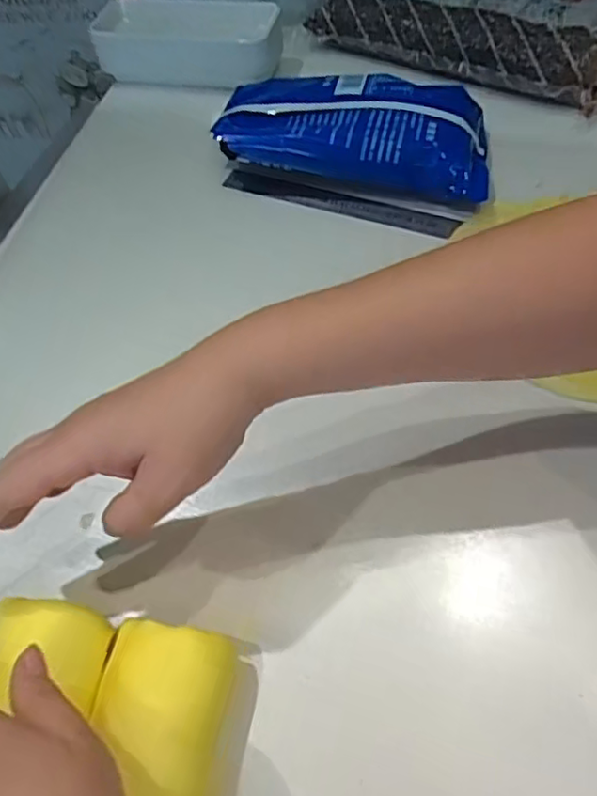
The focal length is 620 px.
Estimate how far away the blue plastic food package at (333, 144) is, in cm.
57.4
